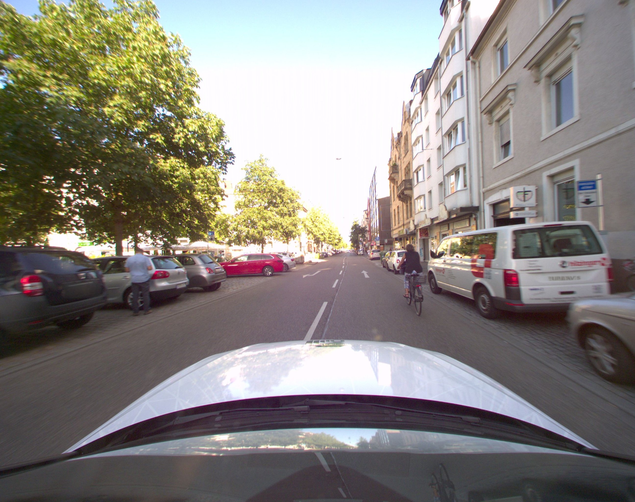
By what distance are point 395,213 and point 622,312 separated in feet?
123

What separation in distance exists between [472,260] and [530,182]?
6.81 m

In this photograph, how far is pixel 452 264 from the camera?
651 cm

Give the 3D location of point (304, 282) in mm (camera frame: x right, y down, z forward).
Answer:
(-875, 1624, 12010)

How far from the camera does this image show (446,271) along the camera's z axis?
6.84 meters

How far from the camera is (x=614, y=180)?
21.0ft

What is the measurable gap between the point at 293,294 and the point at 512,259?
6.32 metres

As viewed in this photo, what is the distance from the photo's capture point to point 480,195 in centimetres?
1311

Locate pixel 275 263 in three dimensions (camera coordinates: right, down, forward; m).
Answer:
(-2.96, 0.90, 15.19)

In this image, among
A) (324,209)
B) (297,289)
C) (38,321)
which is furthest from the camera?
(324,209)

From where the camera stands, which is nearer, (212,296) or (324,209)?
(212,296)

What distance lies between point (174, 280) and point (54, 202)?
629cm

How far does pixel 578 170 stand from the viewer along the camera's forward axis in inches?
292

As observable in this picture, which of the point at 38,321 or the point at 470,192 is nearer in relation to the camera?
the point at 38,321

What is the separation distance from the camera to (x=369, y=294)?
8.32m

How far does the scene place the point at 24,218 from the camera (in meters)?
8.83

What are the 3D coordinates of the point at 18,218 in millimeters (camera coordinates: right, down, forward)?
(-9996, -1019, 7829)

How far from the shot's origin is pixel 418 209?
24015 mm

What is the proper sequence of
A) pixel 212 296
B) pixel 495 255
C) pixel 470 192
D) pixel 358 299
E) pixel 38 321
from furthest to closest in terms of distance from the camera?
pixel 470 192
pixel 212 296
pixel 358 299
pixel 495 255
pixel 38 321

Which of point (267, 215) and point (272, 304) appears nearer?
point (272, 304)

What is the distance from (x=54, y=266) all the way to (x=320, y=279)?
33.8 feet

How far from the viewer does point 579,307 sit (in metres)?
2.97

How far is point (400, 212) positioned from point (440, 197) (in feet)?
51.2
